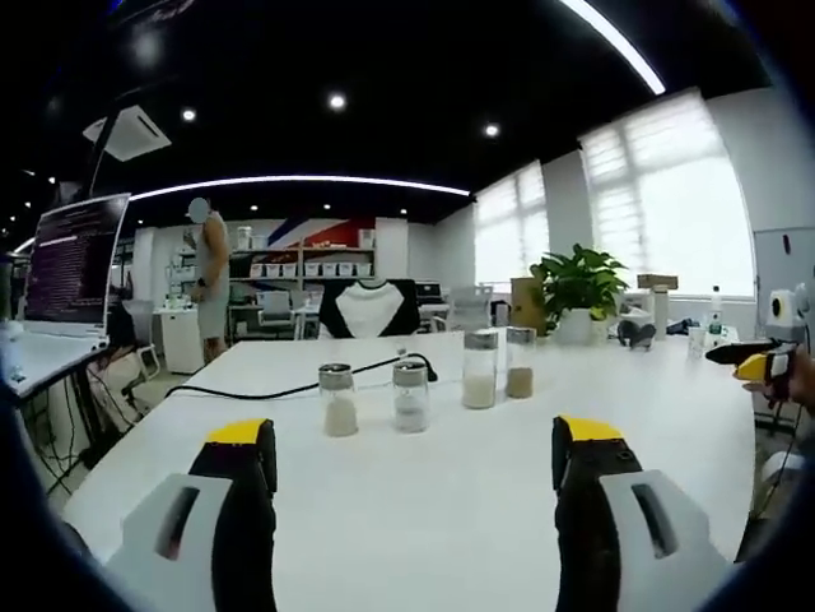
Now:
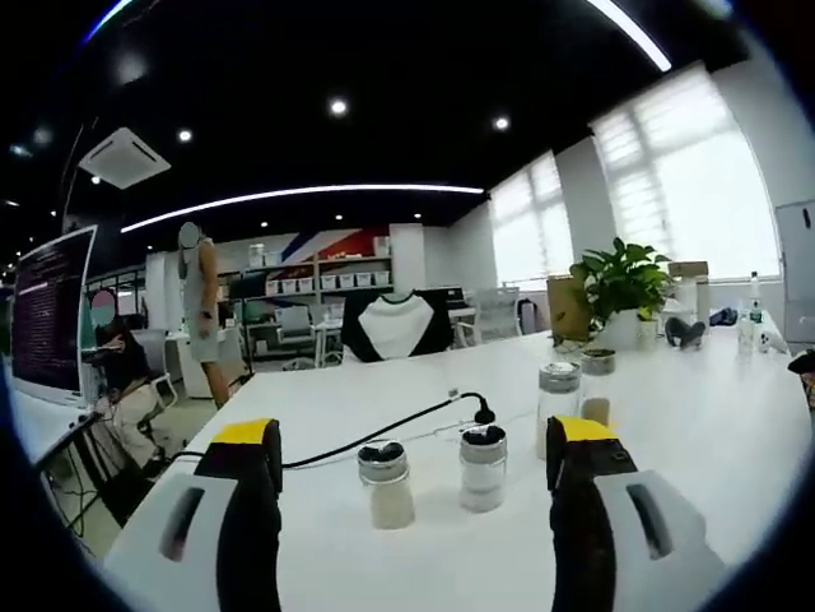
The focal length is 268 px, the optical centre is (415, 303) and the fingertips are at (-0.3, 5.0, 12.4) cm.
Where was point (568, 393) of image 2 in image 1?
[486, 350]
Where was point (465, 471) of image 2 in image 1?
[396, 397]
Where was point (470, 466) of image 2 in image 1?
[399, 391]
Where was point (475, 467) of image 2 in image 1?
[403, 392]
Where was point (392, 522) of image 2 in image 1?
[340, 431]
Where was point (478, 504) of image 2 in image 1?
[404, 423]
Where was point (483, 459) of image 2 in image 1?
[408, 383]
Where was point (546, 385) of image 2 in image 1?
[469, 344]
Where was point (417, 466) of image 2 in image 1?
[366, 403]
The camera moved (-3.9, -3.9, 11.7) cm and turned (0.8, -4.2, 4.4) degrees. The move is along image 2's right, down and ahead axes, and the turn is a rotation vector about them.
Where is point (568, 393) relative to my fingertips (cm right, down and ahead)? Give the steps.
Match in image 1: (486, 350)
Lens distortion: too large to triangulate
Depth by eye ≈ 26.6 cm
Right of the camera ≈ 18.1 cm
Down from the camera ≈ 10.5 cm
Offset = (right, down, depth) − fingertips = (18.1, 10.5, 26.6) − (-0.3, 5.0, 12.4) = (18.4, 5.5, 14.2) cm
If I closed now, would that point be between the fingertips? no
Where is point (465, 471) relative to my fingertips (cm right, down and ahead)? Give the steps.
Match in image 1: (396, 397)
Lens distortion: too large to triangulate
Depth by eye ≈ 21.7 cm
Right of the camera ≈ 4.8 cm
Down from the camera ≈ 16.0 cm
Offset = (right, down, depth) − fingertips = (4.8, 16.0, 21.7) − (-0.3, 5.0, 12.4) = (5.1, 11.0, 9.3) cm
If I closed now, would that point be between the fingertips? no
